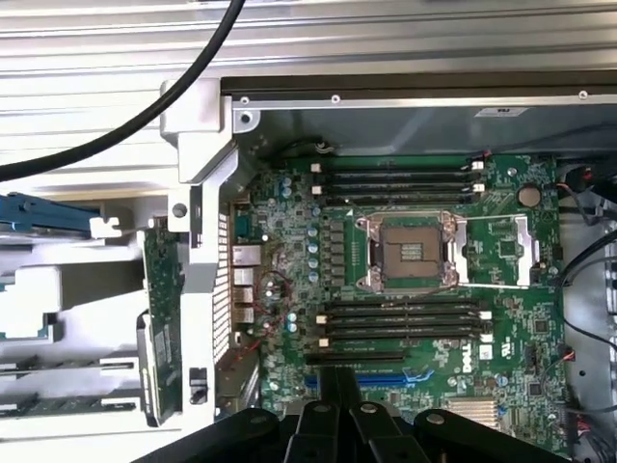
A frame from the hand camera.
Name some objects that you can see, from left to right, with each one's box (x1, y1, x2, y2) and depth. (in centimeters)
- blue plastic part: [0, 193, 99, 233], 24.4 cm
- silver metal computer case: [0, 0, 617, 457], 20.6 cm
- green circuit board card: [137, 218, 183, 427], 29.4 cm
- green computer motherboard: [232, 155, 566, 454], 35.3 cm
- blue plastic part: [235, 215, 251, 237], 34.8 cm
- black cable: [268, 136, 334, 160], 31.7 cm
- blue plastic part: [305, 370, 434, 389], 34.3 cm
- black cable: [471, 123, 617, 155], 26.7 cm
- black cable: [556, 230, 617, 286], 29.3 cm
- black cable: [558, 206, 617, 221], 36.5 cm

